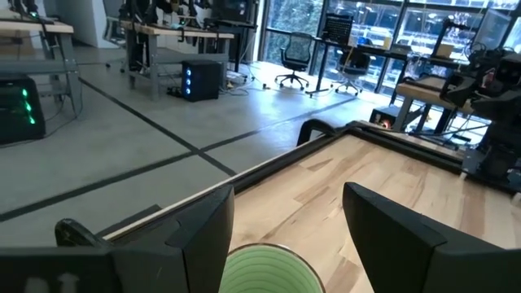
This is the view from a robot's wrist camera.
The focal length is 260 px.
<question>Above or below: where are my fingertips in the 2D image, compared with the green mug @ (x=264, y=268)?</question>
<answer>above</answer>
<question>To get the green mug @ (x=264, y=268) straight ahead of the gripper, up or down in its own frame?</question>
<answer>down</answer>
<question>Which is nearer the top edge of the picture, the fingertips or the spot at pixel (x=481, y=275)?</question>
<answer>the fingertips</answer>
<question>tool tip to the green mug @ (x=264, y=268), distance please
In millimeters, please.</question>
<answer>141</answer>
